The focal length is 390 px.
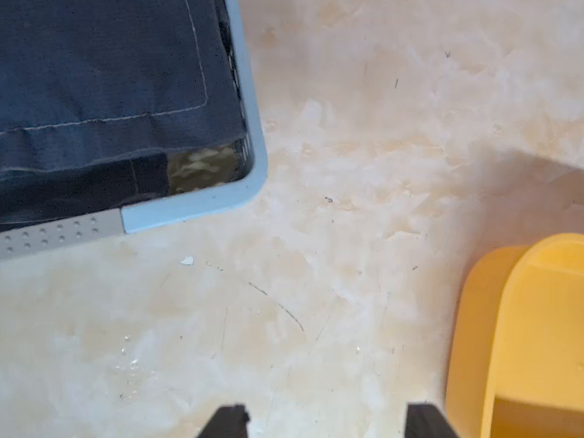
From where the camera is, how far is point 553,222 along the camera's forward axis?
0.292m

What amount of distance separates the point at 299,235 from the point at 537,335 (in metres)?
0.193

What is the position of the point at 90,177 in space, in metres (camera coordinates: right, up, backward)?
(-0.097, 0.019, -0.201)

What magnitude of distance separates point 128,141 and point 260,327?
0.136m

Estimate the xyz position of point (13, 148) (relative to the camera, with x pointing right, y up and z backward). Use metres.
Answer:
(-0.121, 0.030, -0.183)

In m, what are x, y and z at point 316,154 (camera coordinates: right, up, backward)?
(0.018, 0.042, -0.270)

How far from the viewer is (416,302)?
0.908 ft

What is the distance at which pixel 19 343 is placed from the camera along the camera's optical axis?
0.245 meters

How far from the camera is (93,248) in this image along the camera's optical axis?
0.824 ft

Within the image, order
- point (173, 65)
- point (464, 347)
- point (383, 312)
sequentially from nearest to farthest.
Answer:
point (173, 65) → point (464, 347) → point (383, 312)

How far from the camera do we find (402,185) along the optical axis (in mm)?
277

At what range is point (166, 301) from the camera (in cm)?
25.6

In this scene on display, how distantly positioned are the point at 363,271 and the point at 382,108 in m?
0.109

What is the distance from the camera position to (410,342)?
0.904 ft

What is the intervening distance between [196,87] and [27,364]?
0.597 feet

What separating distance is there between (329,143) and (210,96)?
0.103 m

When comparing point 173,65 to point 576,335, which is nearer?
point 173,65

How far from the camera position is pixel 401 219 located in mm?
277

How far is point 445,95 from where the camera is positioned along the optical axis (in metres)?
0.283

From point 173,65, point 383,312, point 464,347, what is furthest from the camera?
point 383,312

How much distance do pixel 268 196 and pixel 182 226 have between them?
0.057 meters

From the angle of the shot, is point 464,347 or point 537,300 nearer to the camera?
point 464,347

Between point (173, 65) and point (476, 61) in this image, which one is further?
point (476, 61)
